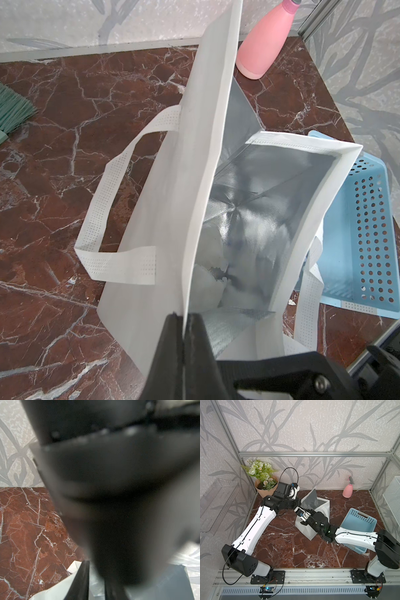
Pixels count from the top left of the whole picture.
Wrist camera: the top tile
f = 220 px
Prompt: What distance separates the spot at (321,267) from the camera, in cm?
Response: ~48.7 cm.

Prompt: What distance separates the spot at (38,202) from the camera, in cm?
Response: ~32.3 cm.

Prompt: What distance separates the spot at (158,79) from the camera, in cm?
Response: ~45.8 cm.

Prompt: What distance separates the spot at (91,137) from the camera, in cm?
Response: ~37.7 cm.

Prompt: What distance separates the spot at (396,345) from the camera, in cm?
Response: ~49.7 cm.

